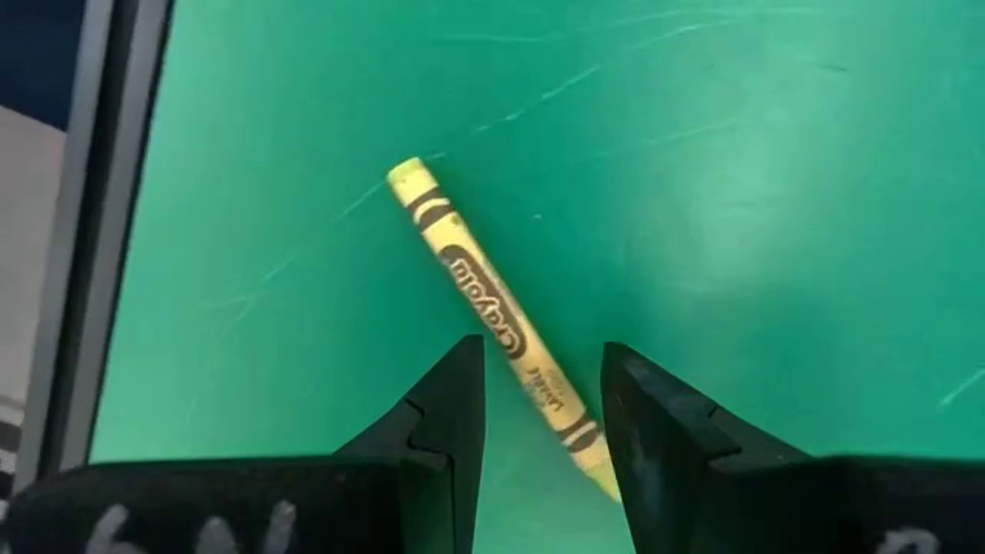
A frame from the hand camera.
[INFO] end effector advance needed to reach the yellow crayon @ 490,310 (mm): 5
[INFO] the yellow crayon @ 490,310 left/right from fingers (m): 0.013 to the left
